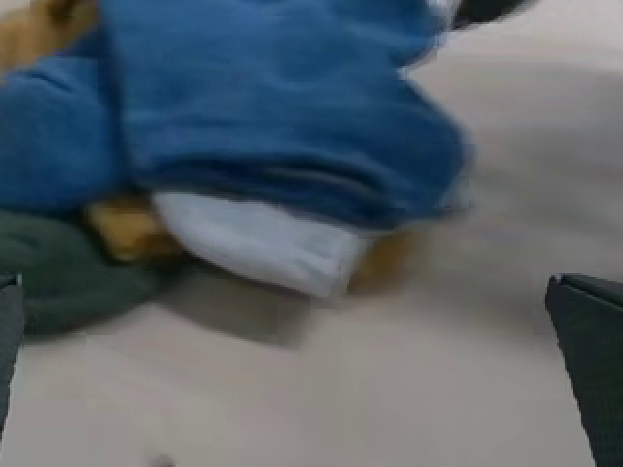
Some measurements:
[INFO] the point at x=266, y=458 depth estimate (centimeters): 17.0
[INFO] farther item, the point at x=4, y=36 vs the point at x=366, y=142: point at x=4, y=36
[INFO] range to the point at x=118, y=444 (centimeters): 16.7
[INFO] the point at x=460, y=194 distance to camera (centimeters): 25.2
[INFO] 3D distance between the point at x=4, y=36 and the point at x=460, y=194 (centimeters): 16.1
[INFO] distance camera to the point at x=350, y=174 (centimeters): 21.0
[INFO] direct distance the point at x=366, y=142–the point at x=468, y=340 (centimeters): 5.9
[INFO] Euclidean distance the point at x=118, y=444 to the point at x=266, y=458 (centimeters): 3.2
